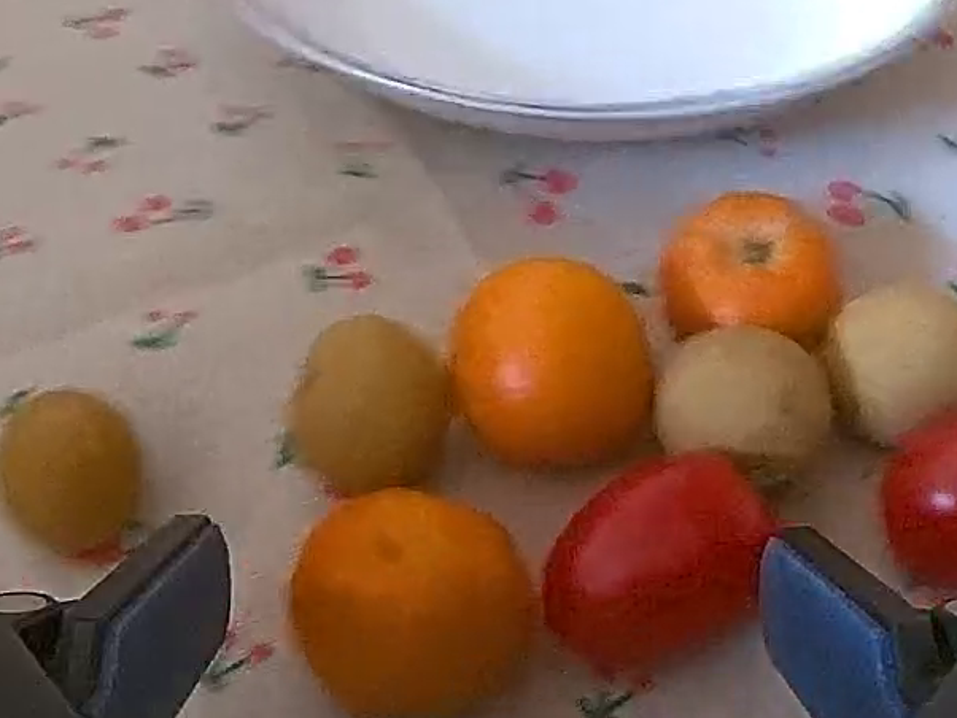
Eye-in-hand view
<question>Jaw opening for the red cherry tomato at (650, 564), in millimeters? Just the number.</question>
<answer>36</answer>
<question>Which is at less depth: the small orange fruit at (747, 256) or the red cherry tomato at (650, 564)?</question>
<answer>red cherry tomato</answer>
